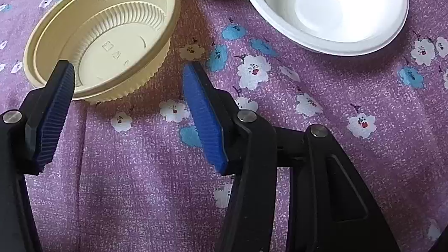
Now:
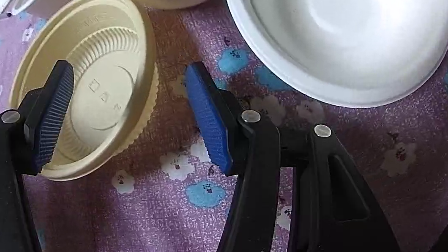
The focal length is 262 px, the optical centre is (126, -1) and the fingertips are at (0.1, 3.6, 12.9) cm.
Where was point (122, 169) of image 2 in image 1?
[122, 111]
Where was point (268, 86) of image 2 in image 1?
[259, 50]
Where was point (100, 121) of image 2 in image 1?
[107, 72]
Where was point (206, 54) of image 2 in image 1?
[214, 27]
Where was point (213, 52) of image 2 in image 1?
[219, 25]
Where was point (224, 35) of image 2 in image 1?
[229, 16]
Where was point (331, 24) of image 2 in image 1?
[311, 23]
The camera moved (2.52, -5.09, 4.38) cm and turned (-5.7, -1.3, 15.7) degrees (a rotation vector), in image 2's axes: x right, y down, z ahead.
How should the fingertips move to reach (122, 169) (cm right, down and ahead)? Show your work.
Same point in image 1: (122, 111)
Lens distortion: too large to triangulate
Estimated depth ≈ 15.0 cm
Right of the camera ≈ -0.3 cm
Down from the camera ≈ 11.5 cm
Offset = (right, down, depth) - fingertips = (-0.3, 11.5, 15.0) - (0.1, 3.6, 12.9) = (-0.4, 7.9, 2.1) cm
Is that point where the fingertips would close? no
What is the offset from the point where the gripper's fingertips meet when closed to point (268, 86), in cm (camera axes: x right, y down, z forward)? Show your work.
Same point in image 1: (259, 50)
Lens distortion: too large to triangulate
Estimated depth ≈ 11.4 cm
Right of the camera ≈ 7.2 cm
Down from the camera ≈ 4.5 cm
Offset = (right, down, depth) - fingertips = (7.2, 4.5, 11.4) - (0.1, 3.6, 12.9) = (7.1, 0.9, -1.5) cm
Is that point where the fingertips would close? no
